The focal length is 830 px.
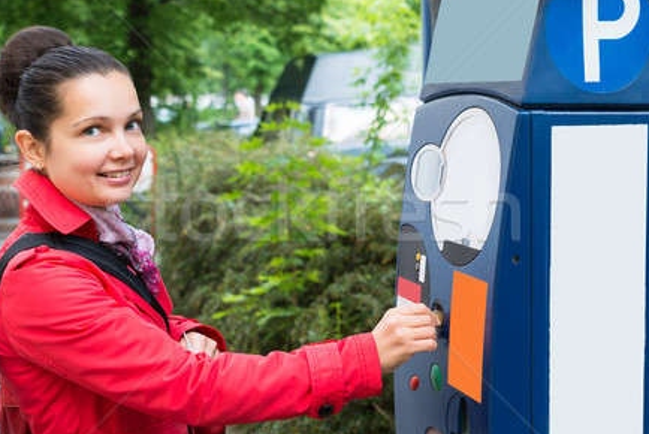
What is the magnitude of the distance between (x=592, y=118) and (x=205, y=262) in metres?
4.46

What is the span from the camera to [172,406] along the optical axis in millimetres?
1574

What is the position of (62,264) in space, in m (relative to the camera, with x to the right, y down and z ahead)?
(-0.52, 0.09, 1.63)

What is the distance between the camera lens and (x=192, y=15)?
1363 cm

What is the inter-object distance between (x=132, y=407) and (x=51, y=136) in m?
0.58

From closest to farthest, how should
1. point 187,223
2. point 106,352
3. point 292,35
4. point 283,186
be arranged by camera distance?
1. point 106,352
2. point 283,186
3. point 187,223
4. point 292,35

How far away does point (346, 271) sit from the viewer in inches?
173

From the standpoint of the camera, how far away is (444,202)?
6.67 ft

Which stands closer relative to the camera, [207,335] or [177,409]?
[177,409]

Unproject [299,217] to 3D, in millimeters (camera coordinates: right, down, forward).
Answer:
(-135, 4, 4557)

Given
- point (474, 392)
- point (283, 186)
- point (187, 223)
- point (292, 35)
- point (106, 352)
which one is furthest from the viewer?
point (292, 35)

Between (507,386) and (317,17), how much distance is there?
12.0 metres

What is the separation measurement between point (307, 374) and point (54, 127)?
726 millimetres

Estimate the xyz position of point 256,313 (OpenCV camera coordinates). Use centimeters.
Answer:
(-36, 52, 446)

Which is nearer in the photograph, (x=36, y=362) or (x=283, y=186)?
(x=36, y=362)

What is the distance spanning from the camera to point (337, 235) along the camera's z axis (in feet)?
15.1

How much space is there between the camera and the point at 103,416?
170 cm

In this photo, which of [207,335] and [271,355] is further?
[207,335]

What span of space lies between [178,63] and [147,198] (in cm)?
743

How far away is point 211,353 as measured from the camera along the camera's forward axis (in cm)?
194

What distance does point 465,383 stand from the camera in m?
1.95

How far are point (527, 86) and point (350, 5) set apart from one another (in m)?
11.2

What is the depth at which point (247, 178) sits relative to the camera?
5.45 meters
